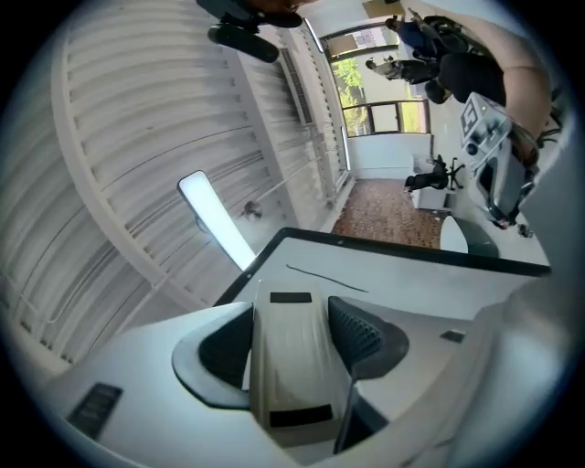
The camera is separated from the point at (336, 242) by 0.18 m.
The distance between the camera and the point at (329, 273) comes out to 0.15 m.
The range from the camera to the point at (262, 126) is 1.46 m.
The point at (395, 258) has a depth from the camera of 0.14 m.
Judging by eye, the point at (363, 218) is 2.94 m from the camera.
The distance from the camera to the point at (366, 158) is 4.33 m.
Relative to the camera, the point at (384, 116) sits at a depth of 3.32 m.
